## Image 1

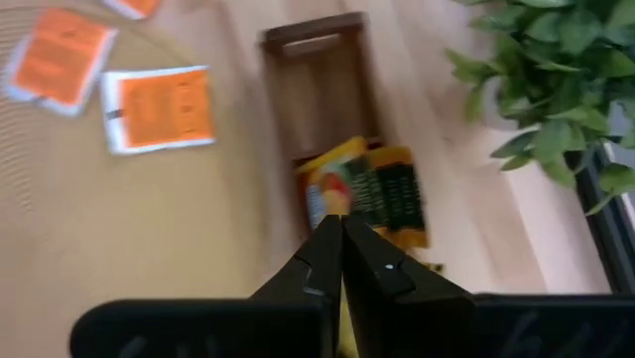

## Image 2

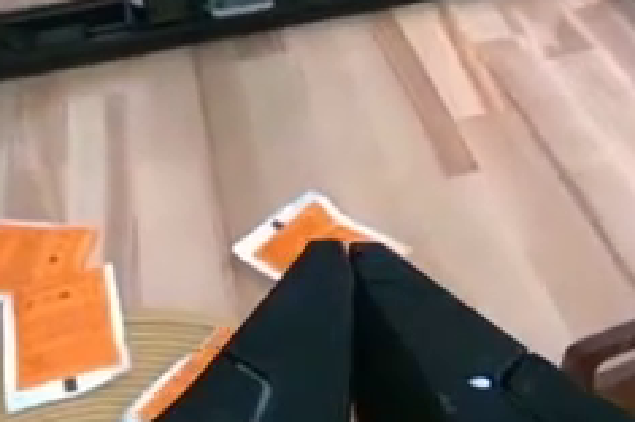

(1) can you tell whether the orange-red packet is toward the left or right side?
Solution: left
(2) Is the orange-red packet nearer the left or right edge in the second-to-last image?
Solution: left
